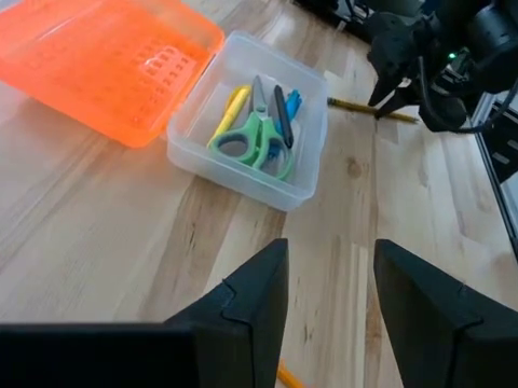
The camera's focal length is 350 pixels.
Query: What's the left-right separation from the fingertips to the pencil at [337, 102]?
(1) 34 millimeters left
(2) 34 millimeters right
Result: (2) 34 millimeters right
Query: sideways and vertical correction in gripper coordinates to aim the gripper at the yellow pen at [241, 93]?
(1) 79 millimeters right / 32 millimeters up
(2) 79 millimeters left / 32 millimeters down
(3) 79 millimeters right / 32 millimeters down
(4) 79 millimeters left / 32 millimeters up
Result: (4) 79 millimeters left / 32 millimeters up
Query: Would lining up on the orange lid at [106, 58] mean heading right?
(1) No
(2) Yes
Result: (1) No
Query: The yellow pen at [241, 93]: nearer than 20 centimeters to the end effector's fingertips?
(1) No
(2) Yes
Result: (1) No
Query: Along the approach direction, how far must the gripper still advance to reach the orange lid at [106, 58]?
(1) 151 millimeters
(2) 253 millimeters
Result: (2) 253 millimeters
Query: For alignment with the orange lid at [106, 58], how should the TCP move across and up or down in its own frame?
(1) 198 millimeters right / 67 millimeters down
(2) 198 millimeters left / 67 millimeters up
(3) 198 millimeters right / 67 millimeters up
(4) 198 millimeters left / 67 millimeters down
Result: (2) 198 millimeters left / 67 millimeters up
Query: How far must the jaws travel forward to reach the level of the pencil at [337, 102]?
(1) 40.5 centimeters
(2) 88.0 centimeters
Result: (1) 40.5 centimeters
